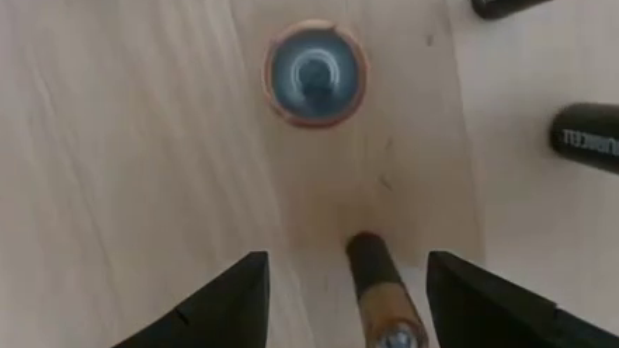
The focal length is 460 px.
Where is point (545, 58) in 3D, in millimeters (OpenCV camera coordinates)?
(52, -26, 102)

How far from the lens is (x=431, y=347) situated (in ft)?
0.386

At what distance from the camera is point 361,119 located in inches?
4.13

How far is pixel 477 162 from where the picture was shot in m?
0.107

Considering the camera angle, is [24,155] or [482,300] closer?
[482,300]

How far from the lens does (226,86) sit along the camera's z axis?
104mm

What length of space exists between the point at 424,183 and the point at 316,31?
4.3 centimetres

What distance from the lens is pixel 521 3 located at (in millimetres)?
84

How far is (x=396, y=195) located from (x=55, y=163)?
8.1cm

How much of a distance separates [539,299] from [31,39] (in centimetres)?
11.6

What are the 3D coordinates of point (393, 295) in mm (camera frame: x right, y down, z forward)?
(16, 23, 87)

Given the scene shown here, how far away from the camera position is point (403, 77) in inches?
4.05

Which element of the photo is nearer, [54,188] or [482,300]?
[482,300]

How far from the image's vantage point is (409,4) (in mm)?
100

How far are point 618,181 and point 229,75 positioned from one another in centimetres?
9.5

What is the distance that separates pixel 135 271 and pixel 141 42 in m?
0.055

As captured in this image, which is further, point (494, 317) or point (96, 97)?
point (96, 97)

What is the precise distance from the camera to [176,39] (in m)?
0.102

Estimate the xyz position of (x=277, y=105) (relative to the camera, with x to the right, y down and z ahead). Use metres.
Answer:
(-0.007, -0.015, 0.103)

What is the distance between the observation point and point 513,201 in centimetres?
10.9

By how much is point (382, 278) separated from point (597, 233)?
0.193ft
